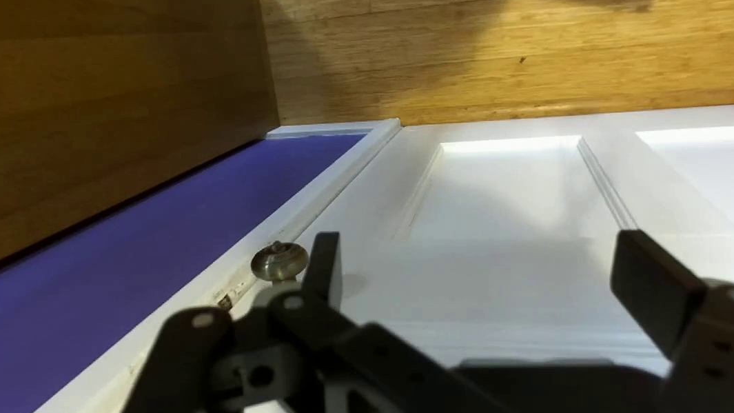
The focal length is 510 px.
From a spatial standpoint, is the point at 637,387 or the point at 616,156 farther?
the point at 616,156

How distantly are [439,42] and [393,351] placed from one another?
4.127ft

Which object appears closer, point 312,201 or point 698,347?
point 698,347

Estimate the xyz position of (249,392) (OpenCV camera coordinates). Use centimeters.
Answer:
(-2.6, 4.2, 11.6)

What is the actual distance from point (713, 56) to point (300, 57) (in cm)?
98.2

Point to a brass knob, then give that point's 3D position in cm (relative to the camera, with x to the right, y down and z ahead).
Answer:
(278, 261), at (-8.1, 5.1, 47.1)

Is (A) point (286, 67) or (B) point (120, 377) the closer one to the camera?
(B) point (120, 377)

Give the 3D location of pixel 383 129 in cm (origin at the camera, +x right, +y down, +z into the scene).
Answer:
(4.2, -19.4, 126.2)

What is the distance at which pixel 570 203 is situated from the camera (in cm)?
69.4

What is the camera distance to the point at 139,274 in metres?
0.606

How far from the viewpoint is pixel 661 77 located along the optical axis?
112.6cm

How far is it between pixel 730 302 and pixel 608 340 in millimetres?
317

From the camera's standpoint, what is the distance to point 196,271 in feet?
1.962

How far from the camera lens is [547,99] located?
4.006 feet

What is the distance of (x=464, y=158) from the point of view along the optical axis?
1010 millimetres

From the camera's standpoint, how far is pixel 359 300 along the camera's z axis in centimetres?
49.4

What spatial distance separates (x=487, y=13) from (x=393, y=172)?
52.6cm

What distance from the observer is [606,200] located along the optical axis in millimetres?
678
